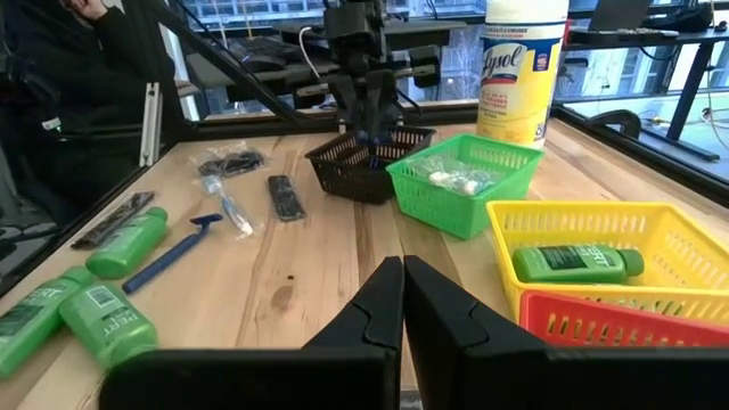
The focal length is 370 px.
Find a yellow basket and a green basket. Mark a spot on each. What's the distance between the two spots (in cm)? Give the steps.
Yellow basket: pixel (689, 265), depth ≈ 27.9 cm
Green basket: pixel (447, 210), depth ≈ 36.0 cm
Difference across the image ≈ 17.2 cm
Depth difference = 36.0 - 27.9 = 8.1 cm
Total distance = √(difference across the image² + depth difference²) = √(17.2² + 8.1²) = 19.0 cm
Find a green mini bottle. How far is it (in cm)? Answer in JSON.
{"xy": [109, 326], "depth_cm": 25.4}
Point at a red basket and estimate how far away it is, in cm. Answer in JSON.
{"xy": [573, 322], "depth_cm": 21.7}
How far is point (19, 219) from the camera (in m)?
1.23
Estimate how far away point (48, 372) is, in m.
0.25
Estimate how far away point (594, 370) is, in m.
0.04
